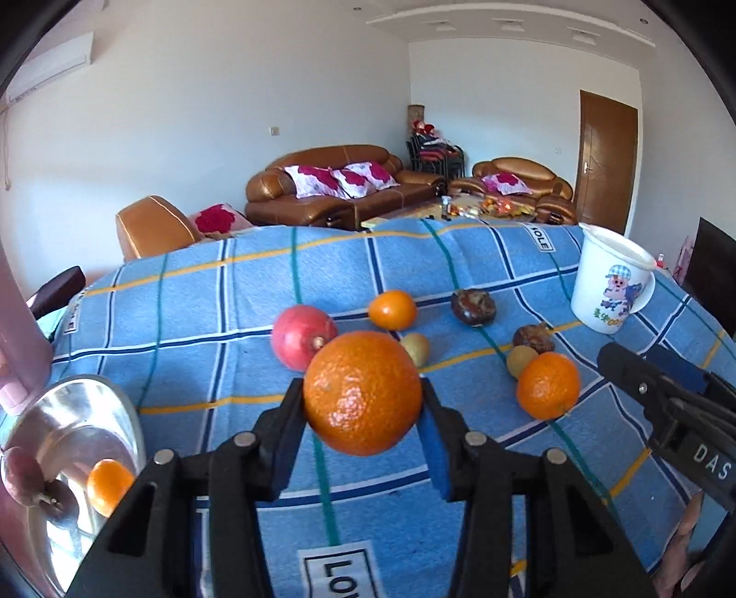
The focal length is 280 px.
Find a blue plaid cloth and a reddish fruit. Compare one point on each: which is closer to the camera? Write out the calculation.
Blue plaid cloth: pixel (177, 329), depth ≈ 23.9 cm
Reddish fruit: pixel (302, 329), depth ≈ 19.0 cm
Depths: 19.0 < 23.9
Closer to the camera: reddish fruit
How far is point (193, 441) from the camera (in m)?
0.153
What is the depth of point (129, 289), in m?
0.240
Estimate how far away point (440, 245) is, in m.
0.286
